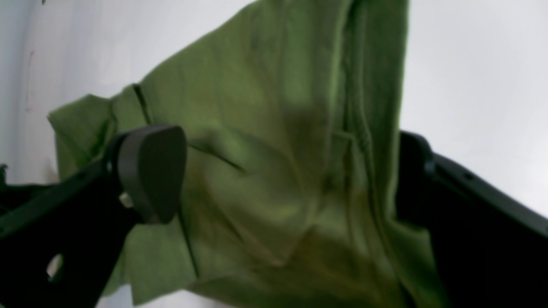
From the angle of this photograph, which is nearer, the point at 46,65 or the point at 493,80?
the point at 493,80

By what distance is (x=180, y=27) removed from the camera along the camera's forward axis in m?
0.21

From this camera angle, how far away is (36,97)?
48.6 centimetres

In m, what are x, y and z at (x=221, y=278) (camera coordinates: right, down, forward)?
(-0.031, 0.071, 0.134)

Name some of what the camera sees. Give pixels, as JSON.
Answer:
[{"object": "t-shirt", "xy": [278, 85]}]

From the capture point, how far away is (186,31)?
206 millimetres

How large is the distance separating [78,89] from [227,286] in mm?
390

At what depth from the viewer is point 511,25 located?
0.304ft

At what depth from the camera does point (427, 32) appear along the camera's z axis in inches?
4.24

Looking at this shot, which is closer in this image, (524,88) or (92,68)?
(524,88)

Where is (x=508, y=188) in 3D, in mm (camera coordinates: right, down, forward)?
(94, 13, 93)

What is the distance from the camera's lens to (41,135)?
0.46m

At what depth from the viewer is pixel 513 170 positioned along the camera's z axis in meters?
0.09

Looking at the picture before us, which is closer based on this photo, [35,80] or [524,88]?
[524,88]

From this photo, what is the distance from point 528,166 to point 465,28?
0.205 ft

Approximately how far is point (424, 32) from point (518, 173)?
0.236ft

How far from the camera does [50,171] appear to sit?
43.0 centimetres

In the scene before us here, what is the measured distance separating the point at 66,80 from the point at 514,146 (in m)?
0.54
